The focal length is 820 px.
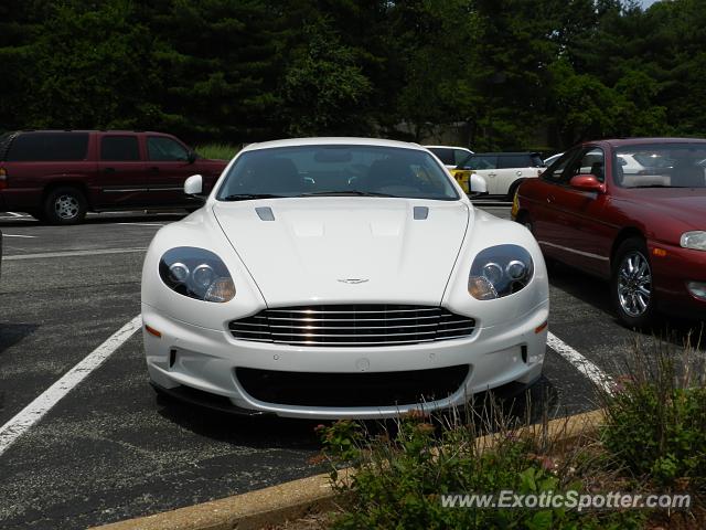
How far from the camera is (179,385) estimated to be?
12.8 ft

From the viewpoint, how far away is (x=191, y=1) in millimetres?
40781

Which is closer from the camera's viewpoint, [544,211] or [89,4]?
[544,211]

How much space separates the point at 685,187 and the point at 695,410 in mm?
4306

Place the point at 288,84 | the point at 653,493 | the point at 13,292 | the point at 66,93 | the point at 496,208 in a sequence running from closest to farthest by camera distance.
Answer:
the point at 653,493 < the point at 13,292 < the point at 496,208 < the point at 66,93 < the point at 288,84

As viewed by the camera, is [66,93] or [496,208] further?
[66,93]

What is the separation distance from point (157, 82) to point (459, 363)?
37.5 meters

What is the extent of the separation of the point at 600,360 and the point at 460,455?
117 inches

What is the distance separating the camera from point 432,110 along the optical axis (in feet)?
155

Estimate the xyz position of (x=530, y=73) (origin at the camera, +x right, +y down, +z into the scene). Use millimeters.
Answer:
(10677, -11542, 49656)

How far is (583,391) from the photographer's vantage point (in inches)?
180

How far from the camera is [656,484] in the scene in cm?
268

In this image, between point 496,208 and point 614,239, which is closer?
point 614,239

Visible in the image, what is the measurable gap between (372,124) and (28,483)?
42131 millimetres

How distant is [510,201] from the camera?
22641 millimetres

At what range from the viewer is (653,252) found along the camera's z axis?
571 cm

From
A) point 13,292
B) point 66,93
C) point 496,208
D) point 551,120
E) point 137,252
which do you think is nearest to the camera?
point 13,292

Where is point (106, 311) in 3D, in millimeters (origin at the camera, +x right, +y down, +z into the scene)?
(-2040, 388, 6812)

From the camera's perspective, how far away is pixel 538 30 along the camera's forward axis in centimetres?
5212

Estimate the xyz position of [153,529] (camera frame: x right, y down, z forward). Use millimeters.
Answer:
(-597, 793, 2471)

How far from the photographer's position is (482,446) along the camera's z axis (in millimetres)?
2686

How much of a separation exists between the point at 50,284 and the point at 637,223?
5506 millimetres

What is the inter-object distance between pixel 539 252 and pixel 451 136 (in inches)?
2074
